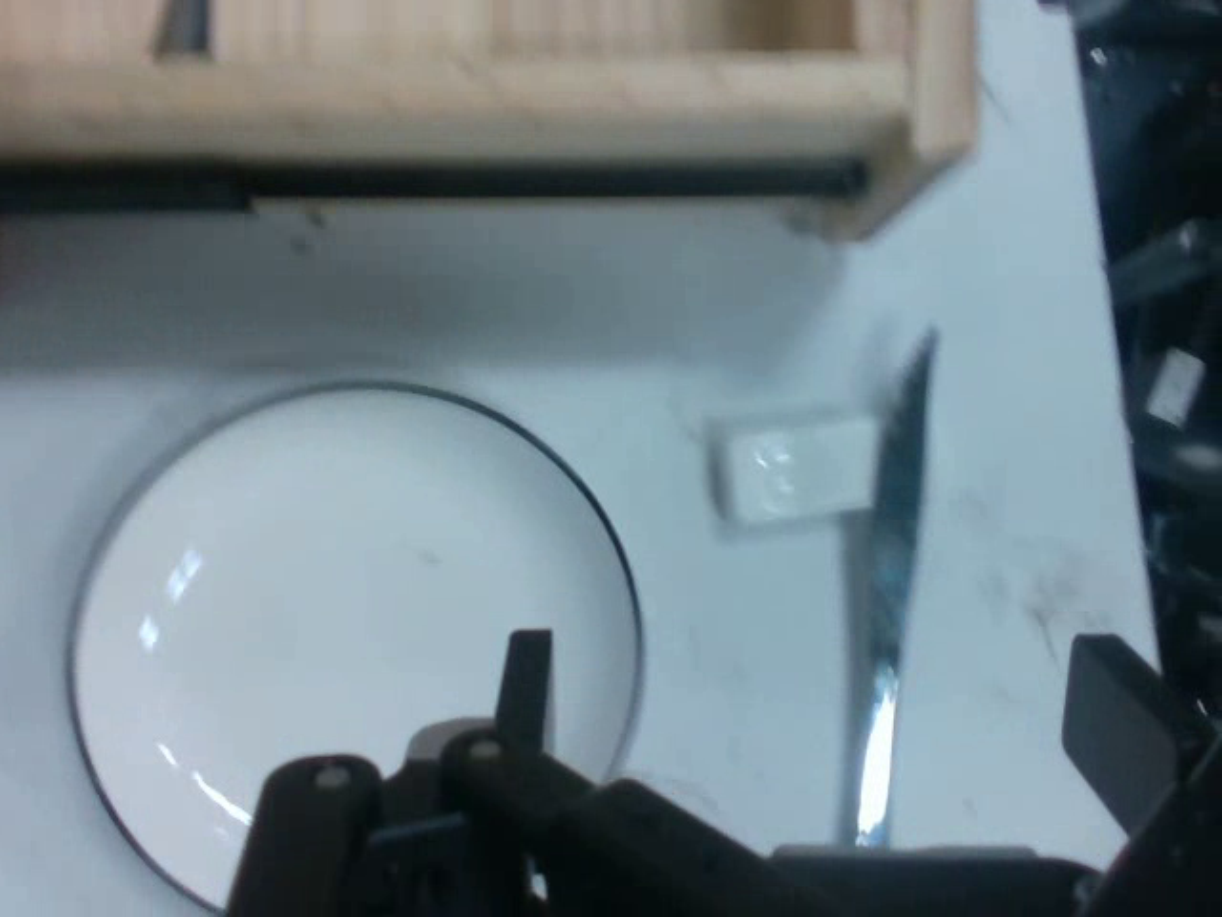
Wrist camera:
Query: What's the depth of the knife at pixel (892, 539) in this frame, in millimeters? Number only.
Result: 387
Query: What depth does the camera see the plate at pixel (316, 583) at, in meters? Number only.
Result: 0.383
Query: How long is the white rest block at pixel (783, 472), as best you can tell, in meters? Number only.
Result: 0.052
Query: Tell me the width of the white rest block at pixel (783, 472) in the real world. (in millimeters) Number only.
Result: 31
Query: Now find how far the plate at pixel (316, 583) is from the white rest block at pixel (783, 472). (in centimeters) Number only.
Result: 15.9
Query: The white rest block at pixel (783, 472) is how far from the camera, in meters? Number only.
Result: 0.378
